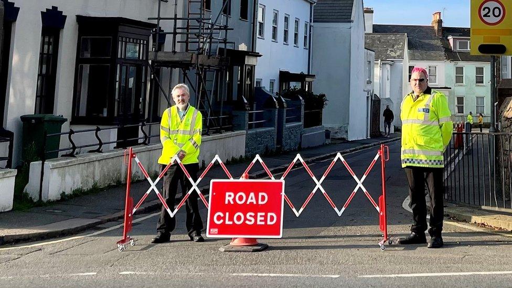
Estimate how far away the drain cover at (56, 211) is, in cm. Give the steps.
Edges: (45, 211), (64, 211)
Actual span ≈ 31.3 cm
Span in pixels = 64 - 45 = 19 px
Focal length ≈ 670 px
Depth = focal length · actual span / span in pixels = 670 · 31.3 / 19 = 1103.7 cm
